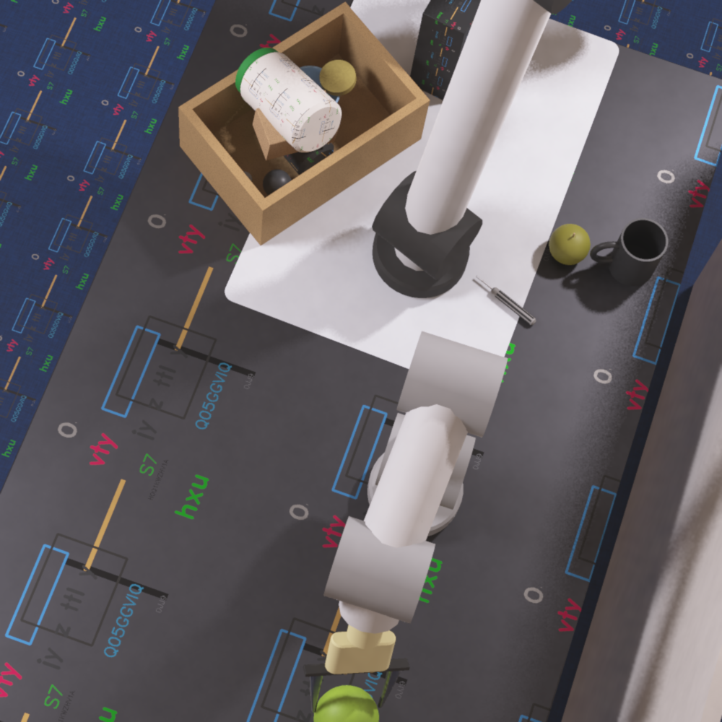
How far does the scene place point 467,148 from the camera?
239.8 centimetres

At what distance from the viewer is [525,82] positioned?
112.00 inches

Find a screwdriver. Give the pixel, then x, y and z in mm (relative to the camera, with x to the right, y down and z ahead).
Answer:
(511, 304), at (218, -82, 2700)

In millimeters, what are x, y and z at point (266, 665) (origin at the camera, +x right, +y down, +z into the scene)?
(-127, 408, 2498)

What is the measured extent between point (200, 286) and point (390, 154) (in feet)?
1.14

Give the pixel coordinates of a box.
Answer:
[441,43]

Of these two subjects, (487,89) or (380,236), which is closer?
(487,89)

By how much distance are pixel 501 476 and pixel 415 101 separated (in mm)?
552

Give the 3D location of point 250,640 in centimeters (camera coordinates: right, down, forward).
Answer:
(-14.9, 37.5, 250.9)

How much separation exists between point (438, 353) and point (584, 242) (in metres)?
0.58

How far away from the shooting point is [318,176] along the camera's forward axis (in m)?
2.64

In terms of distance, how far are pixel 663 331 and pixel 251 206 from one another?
626 mm

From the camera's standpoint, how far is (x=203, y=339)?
2.66m

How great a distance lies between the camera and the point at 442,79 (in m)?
2.77

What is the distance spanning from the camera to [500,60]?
223.9 cm

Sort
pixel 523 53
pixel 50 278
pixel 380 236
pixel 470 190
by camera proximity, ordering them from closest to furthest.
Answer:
pixel 523 53
pixel 470 190
pixel 380 236
pixel 50 278

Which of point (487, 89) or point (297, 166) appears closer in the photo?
point (487, 89)

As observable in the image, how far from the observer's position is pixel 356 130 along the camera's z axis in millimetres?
2791

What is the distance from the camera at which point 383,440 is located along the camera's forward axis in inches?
103.29
